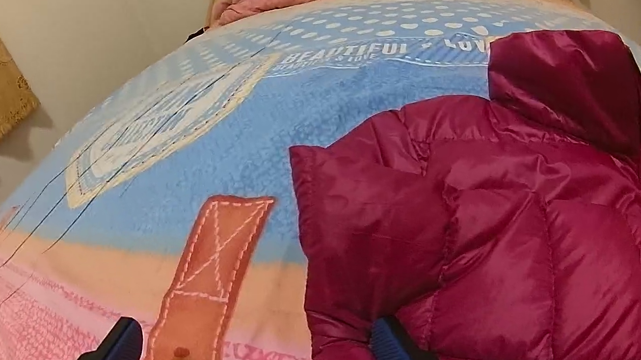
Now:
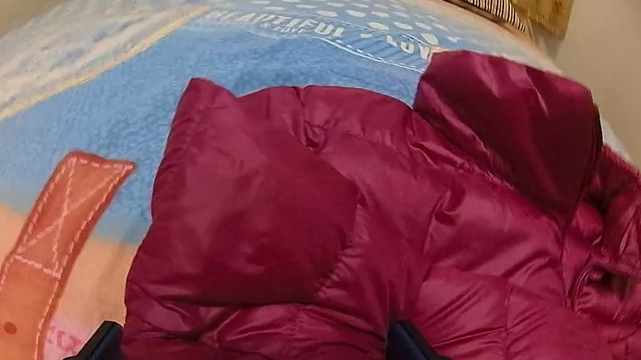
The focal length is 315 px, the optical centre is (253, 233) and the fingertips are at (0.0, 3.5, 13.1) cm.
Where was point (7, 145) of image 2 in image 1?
[136, 203]
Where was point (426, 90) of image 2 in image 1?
[497, 79]
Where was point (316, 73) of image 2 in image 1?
[401, 91]
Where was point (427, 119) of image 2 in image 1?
[505, 105]
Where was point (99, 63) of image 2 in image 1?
[202, 121]
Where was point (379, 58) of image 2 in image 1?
[446, 63]
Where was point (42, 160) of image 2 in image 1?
[181, 209]
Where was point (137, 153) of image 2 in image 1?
[273, 188]
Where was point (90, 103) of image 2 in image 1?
[211, 156]
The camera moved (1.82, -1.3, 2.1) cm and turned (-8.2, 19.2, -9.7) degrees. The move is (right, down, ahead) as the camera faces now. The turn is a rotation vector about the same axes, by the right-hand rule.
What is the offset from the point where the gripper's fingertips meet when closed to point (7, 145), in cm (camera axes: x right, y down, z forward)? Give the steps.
Same point in image 1: (136, 203)
Lens distortion: too large to triangulate
Depth by eye ≈ 16.3 cm
Right of the camera ≈ -17.1 cm
Down from the camera ≈ -6.1 cm
From the fingertips = (right, down, depth) - fingertips = (-17.1, -6.1, 16.3) - (0.0, 3.5, 13.1) = (-17.1, -9.6, 3.2) cm
If I closed now, would that point be between the fingertips? no
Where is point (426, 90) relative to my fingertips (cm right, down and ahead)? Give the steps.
Same point in image 1: (497, 79)
Lens distortion: too large to triangulate
Depth by eye ≈ 13.7 cm
Right of the camera ≈ 9.2 cm
Down from the camera ≈ -7.6 cm
From the fingertips = (right, down, depth) - fingertips = (9.2, -7.6, 13.7) - (0.0, 3.5, 13.1) = (9.2, -11.1, 0.6) cm
If I closed now, would that point be between the fingertips? no
